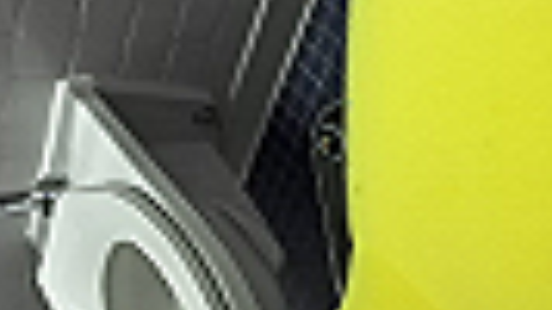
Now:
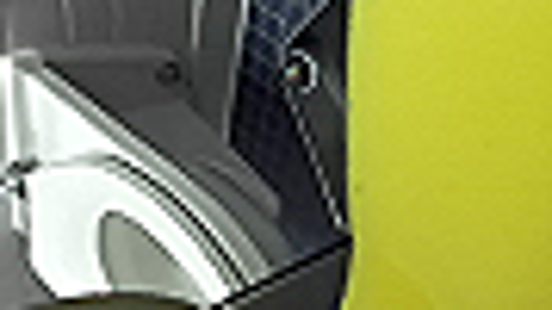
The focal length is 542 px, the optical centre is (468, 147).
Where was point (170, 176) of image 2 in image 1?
[183, 213]
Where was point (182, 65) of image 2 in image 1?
[219, 110]
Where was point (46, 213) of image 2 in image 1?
[63, 234]
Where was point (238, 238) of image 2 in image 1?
[238, 286]
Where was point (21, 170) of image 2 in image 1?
[50, 187]
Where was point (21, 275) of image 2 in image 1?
[24, 286]
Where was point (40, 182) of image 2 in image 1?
[65, 203]
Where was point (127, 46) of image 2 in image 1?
[172, 86]
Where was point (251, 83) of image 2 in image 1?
[277, 134]
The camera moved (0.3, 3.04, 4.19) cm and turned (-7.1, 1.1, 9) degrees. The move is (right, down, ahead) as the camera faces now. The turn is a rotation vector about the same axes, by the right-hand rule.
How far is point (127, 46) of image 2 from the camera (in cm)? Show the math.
Match in image 1: (172, 86)
Lens distortion: small
With the camera's turn undone = (172, 86) rotated by (7.1, -1.1, -9) degrees = (142, 66)
Shift in y = 66 - 46 = 20 px
Pixels from centre = 66 - 147 = -81 px
Depth = (focal length * move down - pixels from centre * move ahead) / shift = (542 * 3.04 - (-81) * 4.19) / 20 = (1647.68 - (-339.39)) / 20 = 1987.07 / 20 = 99.4 cm
